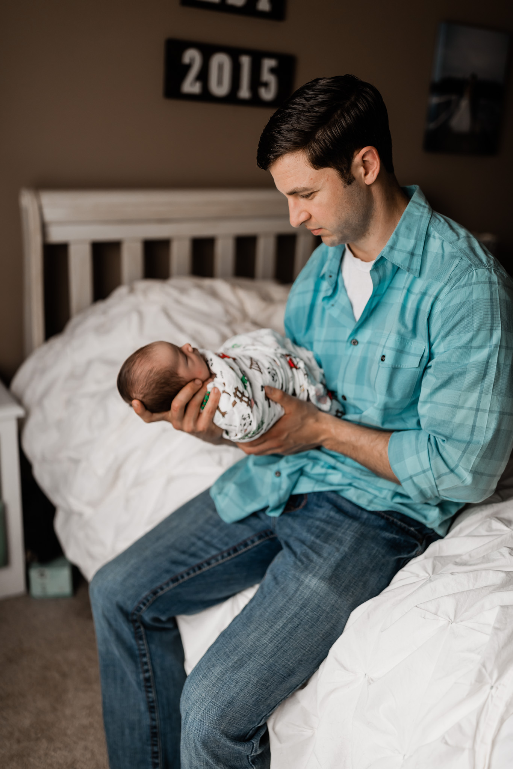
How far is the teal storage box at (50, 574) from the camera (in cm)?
192.3
